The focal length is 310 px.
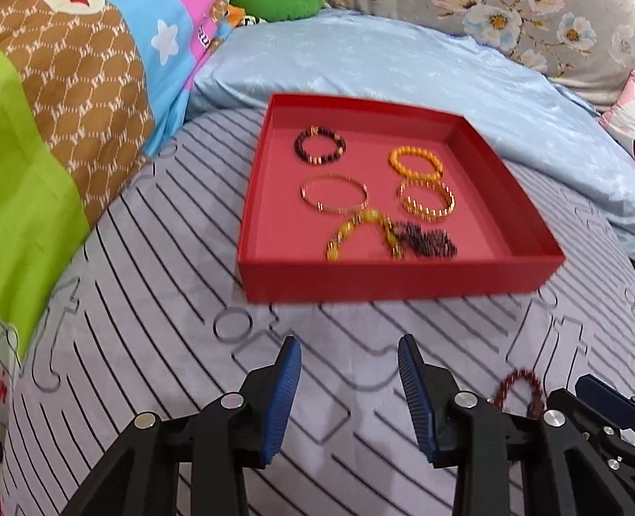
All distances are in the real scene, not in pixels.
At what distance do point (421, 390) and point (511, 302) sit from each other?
0.185 metres

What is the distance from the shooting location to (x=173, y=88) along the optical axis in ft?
1.074

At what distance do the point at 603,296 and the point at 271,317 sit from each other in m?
0.344

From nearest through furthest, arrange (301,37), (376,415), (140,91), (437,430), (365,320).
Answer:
(437,430) < (376,415) < (365,320) < (140,91) < (301,37)

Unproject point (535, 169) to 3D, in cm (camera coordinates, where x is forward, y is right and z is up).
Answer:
(36.1, 32.7, 13.8)

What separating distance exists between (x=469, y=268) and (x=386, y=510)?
0.158 m

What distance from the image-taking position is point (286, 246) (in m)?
0.232

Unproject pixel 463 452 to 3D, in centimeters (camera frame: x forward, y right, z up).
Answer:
(5.6, 3.4, -4.7)

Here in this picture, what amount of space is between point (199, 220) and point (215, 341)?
0.109m

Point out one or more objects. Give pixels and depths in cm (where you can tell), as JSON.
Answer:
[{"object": "red tray", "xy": [397, 283], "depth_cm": 18.6}, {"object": "thin gold bangle", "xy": [334, 193]}, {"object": "light blue quilt", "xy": [397, 66], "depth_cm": 46.8}, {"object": "cartoon blanket", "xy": [51, 90]}, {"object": "gold cuff", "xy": [426, 200], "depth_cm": 28.2}]

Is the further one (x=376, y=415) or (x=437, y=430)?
(x=376, y=415)

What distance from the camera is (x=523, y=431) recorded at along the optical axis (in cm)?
5.9

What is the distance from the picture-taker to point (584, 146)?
438 millimetres

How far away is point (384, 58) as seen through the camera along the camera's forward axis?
0.493m

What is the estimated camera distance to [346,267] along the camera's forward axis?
6.61 inches

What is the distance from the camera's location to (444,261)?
0.555 feet

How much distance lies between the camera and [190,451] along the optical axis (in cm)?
6.5

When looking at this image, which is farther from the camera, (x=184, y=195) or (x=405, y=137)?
(x=405, y=137)
